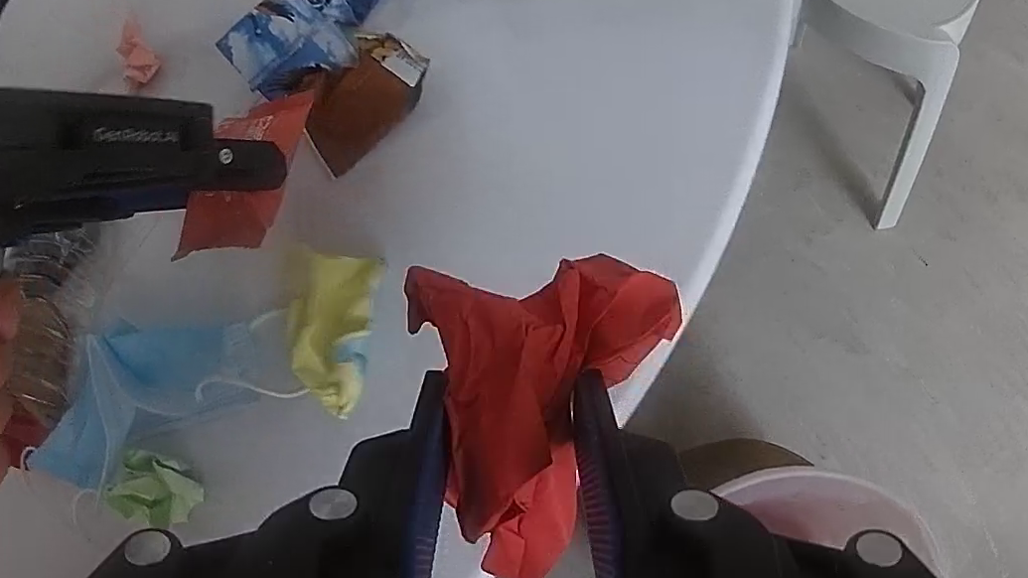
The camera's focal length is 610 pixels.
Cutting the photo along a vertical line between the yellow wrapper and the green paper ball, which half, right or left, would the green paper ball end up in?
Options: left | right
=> left
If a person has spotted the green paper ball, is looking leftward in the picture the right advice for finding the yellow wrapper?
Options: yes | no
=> no
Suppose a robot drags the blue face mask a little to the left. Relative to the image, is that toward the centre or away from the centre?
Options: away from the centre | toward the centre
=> away from the centre
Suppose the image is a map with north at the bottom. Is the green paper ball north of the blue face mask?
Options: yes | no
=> yes
